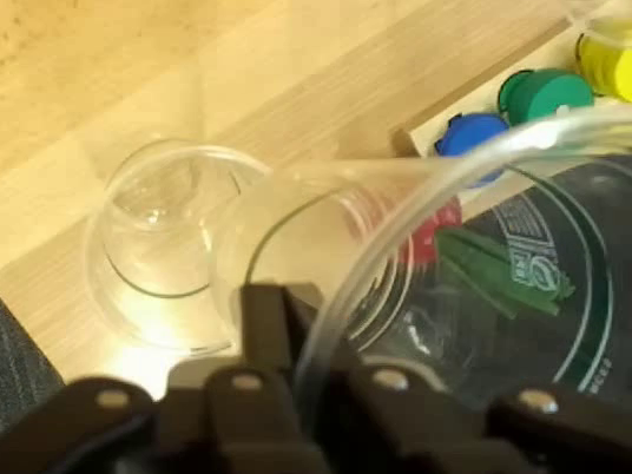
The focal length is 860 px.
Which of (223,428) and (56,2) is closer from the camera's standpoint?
(223,428)

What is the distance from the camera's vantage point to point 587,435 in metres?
0.119

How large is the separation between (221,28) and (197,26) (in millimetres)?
12

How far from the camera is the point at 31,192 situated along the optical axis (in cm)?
42.7

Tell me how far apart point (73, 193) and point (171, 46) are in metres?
0.088

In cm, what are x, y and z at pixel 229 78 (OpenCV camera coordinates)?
(-4.4, -7.9, 43.8)

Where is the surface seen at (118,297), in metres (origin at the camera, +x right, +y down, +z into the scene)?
(-0.107, 0.033, 0.461)

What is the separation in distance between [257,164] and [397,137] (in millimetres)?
75

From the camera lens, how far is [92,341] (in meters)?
0.464

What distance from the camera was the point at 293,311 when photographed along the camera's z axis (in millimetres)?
159

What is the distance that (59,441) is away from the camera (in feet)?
0.344

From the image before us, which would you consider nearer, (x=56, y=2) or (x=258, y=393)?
(x=258, y=393)

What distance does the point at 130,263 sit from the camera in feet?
1.501

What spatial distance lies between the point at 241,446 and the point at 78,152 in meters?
0.349

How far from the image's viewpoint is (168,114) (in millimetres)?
435

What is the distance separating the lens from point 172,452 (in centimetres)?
11.6

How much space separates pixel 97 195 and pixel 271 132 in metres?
0.096

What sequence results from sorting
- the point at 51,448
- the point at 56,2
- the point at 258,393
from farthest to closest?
the point at 56,2
the point at 258,393
the point at 51,448

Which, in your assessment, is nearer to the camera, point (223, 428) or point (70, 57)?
point (223, 428)

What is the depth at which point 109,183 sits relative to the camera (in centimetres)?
43.9

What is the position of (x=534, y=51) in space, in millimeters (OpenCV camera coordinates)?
(107, -93, 480)

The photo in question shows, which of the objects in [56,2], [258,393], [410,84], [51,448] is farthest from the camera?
[410,84]

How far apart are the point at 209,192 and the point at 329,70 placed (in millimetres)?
86
